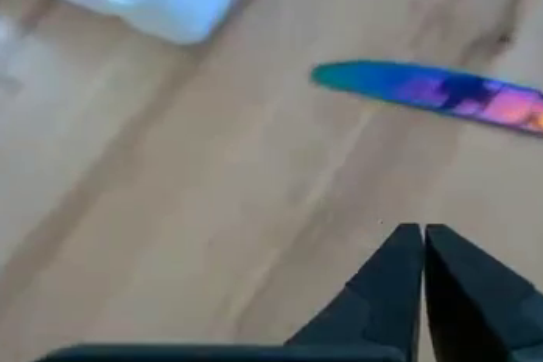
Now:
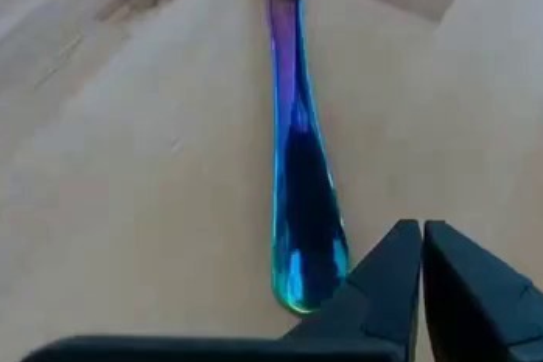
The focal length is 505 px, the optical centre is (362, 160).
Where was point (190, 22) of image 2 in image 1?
[531, 66]
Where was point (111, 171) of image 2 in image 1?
[504, 196]
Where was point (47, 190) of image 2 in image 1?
[463, 210]
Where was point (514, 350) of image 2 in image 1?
on the gripper
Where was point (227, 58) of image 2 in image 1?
out of view
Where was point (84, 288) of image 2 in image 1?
hidden
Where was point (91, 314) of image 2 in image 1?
hidden
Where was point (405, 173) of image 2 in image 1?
out of view
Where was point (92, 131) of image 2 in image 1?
[481, 164]
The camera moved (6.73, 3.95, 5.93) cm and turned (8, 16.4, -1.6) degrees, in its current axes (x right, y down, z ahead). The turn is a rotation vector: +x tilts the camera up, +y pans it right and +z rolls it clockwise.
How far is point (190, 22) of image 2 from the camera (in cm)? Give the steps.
In image 1: (531, 66)
Lens distortion: small
Corrected for the turn = (531, 66) rotated by (-8, -16.4, 1.6) degrees = (380, 143)
Parallax in x = 380 - 190 = 190 px
Pixels from centre = 380 - 362 = 18 px
Depth = (focal length * move right - pixels from centre * move ahead) / parallax = (505 * 6.73 - 18 * 5.93) / 190 = (3398.65 - 106.74) / 190 = 3291.91 / 190 = 17.3 cm
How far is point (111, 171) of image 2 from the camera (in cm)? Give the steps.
In image 1: (504, 196)
Lens distortion: small
Corrected for the turn = (504, 196) rotated by (-8, -16.4, 1.6) degrees = (355, 268)
Parallax in x = 355 - 111 = 244 px
Pixels from centre = 355 - 362 = -7 px
Depth = (focal length * move right - pixels from centre * move ahead) / parallax = (505 * 6.73 - (-7) * 5.93) / 244 = (3398.65 - (-41.51)) / 244 = 3440.16 / 244 = 14.1 cm
